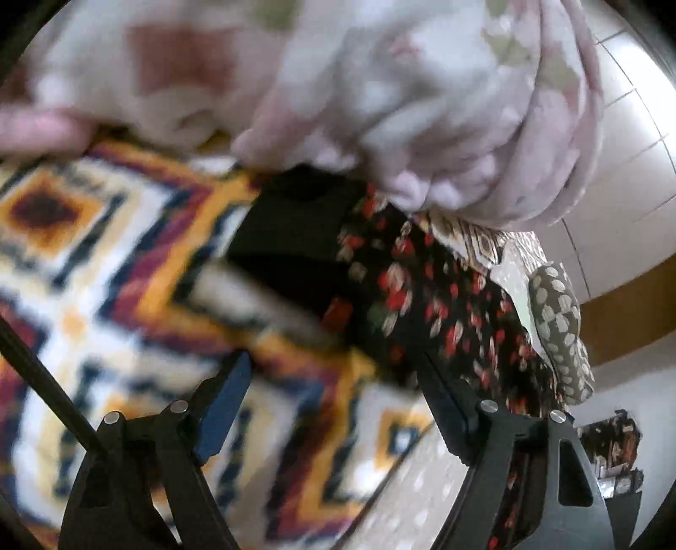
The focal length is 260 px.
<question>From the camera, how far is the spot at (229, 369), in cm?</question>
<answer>Roughly 9.0 centimeters from the viewpoint.</answer>
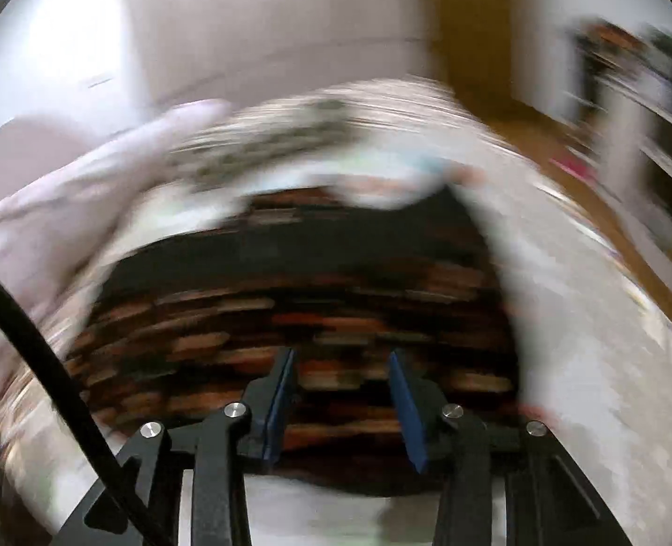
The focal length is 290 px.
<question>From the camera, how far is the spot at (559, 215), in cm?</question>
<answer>Roughly 32.8 centimeters from the viewpoint.</answer>
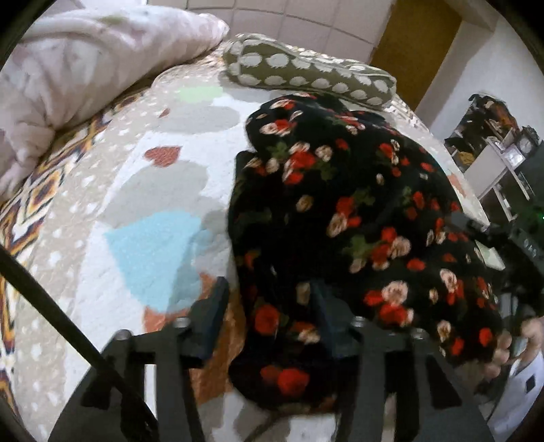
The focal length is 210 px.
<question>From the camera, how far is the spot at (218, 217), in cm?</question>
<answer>Roughly 18.2 centimeters from the viewpoint.</answer>
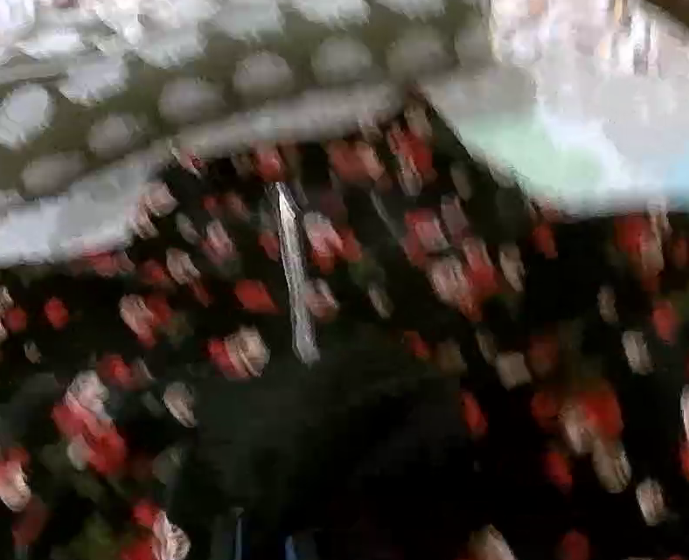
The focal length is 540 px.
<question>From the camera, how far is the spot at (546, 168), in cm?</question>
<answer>Roughly 29.2 centimeters from the viewpoint.</answer>
